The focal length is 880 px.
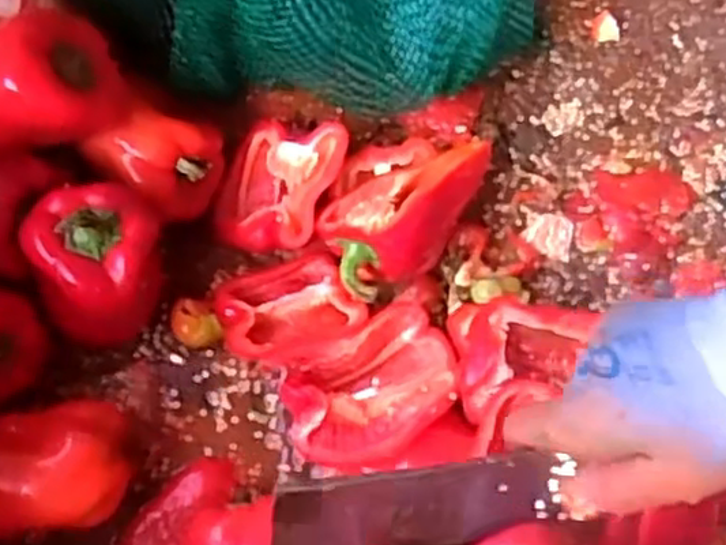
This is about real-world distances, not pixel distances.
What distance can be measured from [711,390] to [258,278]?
326 millimetres

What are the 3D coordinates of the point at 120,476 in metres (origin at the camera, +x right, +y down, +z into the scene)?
(-0.135, 0.113, 0.506)

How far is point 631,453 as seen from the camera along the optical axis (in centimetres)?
34.2

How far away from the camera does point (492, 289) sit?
57.0 cm

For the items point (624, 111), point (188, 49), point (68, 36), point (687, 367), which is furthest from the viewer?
point (624, 111)

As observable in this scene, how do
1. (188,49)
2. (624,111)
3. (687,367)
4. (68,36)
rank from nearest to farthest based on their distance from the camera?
(687,367) → (68,36) → (188,49) → (624,111)

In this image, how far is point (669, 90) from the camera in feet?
2.089

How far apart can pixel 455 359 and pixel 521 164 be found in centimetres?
16.3

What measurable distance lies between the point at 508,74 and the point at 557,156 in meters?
0.075

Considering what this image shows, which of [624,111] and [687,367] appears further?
[624,111]

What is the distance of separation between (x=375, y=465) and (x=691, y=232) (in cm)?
27.6

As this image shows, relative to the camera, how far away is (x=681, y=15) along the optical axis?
25.71 inches

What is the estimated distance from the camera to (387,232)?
53.0 centimetres

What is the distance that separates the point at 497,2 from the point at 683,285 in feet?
0.749

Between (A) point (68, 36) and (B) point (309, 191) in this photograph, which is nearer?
(A) point (68, 36)

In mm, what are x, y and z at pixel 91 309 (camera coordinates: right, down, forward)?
(-155, 20, 514)

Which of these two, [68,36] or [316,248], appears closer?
[68,36]

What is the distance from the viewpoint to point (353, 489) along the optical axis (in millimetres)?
352

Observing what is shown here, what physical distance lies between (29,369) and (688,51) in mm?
511

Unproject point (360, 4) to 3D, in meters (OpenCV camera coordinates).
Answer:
(-0.001, -0.169, 0.543)

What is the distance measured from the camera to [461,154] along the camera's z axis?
58.1 centimetres

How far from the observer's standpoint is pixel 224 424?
1.849 feet

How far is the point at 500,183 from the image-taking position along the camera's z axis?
0.622 metres
